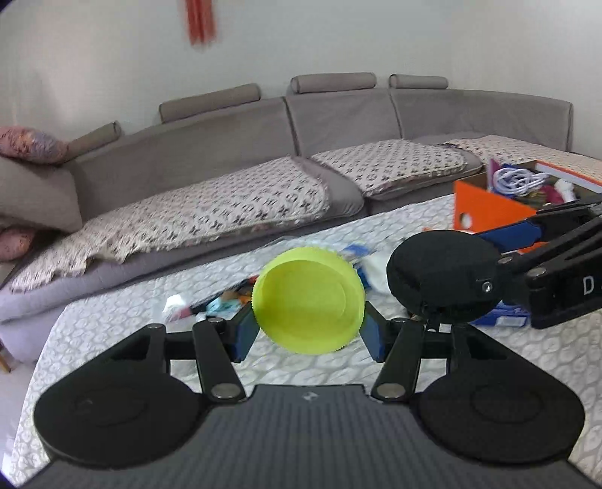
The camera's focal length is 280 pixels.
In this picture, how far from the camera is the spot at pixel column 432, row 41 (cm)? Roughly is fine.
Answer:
165 cm
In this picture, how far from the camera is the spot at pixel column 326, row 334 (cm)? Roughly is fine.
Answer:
13 cm
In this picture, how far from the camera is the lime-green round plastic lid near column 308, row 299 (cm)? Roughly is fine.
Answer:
13 cm
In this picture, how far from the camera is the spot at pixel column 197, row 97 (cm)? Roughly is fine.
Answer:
127 cm
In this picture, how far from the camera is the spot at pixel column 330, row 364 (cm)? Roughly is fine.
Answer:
25 cm
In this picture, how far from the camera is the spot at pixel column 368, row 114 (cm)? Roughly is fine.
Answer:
161 cm
